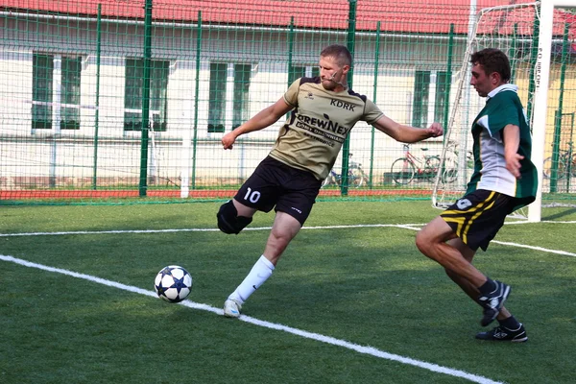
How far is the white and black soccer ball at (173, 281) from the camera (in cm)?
611.3
